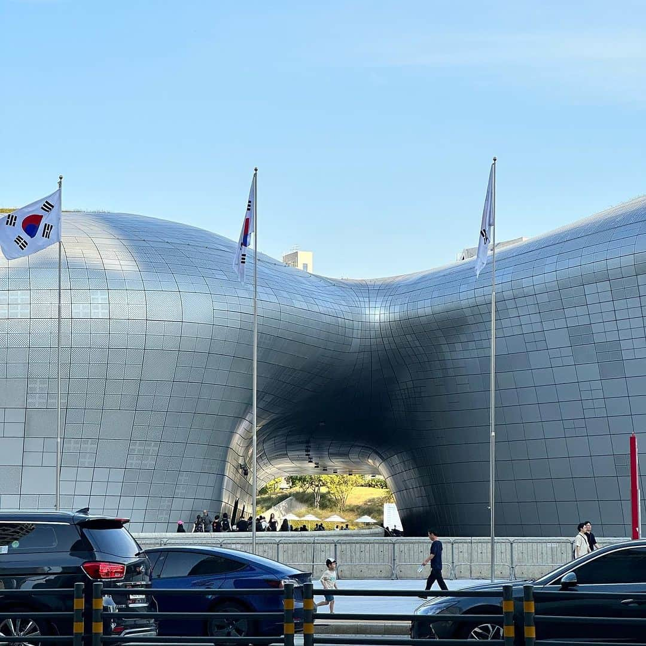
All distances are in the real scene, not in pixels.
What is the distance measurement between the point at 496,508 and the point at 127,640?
1566 inches

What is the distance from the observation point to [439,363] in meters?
50.2

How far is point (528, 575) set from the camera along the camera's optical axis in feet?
95.7

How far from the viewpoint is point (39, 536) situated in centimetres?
1260

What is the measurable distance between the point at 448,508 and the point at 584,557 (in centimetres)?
4063

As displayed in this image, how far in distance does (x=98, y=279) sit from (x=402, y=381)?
18.2 meters

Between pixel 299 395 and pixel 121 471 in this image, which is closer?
pixel 121 471

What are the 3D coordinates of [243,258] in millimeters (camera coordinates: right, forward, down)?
(-2634, 32875, -2137)

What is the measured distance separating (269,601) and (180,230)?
110 feet

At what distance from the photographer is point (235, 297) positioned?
44.4 m

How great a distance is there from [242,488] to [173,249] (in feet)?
43.8

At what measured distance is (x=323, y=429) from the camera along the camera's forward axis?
63.5 m

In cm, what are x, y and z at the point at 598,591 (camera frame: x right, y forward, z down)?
(338, 1214, 329)

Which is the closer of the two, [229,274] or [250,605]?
[250,605]

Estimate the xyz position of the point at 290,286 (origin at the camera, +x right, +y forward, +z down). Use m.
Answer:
(-1.57, 48.47, -1.77)

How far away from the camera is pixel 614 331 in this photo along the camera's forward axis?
142ft

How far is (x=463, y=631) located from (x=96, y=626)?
16.3ft

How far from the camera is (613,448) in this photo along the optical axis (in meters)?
43.7

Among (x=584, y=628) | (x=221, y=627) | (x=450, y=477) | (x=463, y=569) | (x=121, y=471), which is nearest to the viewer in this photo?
(x=584, y=628)

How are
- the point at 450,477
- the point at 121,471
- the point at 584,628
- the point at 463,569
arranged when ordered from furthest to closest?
the point at 450,477 → the point at 121,471 → the point at 463,569 → the point at 584,628

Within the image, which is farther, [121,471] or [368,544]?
[121,471]

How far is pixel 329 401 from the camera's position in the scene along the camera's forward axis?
188 ft

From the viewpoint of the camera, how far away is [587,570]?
12312mm
